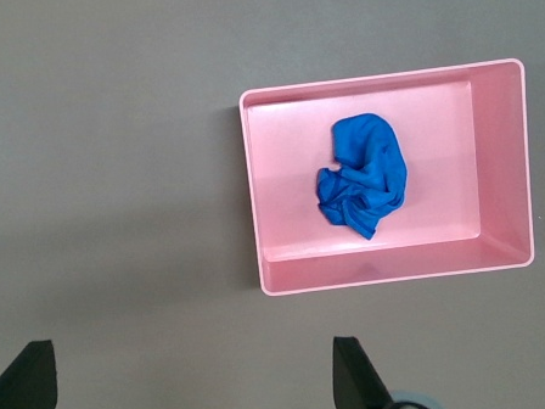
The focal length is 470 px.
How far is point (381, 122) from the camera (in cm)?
61.8
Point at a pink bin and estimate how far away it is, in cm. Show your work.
Location: (456, 118)
Opposite edges: (251, 194), (526, 161)
Apparent span = sqrt((526 - 251)**2 + (194 - 161)**2) = 277 px
Real span ~ 33.8 cm
Distance = focal length * real span / apparent span = 470 * 33.8 / 277 = 57.4 cm
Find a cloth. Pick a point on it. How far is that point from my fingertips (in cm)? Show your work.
Where the fingertips would meet: at (194, 347), depth ~ 16.4 cm
Cloth: at (359, 192), depth ~ 60.5 cm
Forward = object depth - fingertip depth = 60.5 - 16.4 = 44.1 cm
Right of the fingertips ~ 18.3 cm
Down from the fingertips ~ -3.8 cm
Distance = sqrt(forward**2 + right**2 + down**2) = sqrt(44.1**2 + 18.3**2 + (-3.8)**2) = 47.9 cm
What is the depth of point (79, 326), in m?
0.67
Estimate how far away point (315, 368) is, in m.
0.67
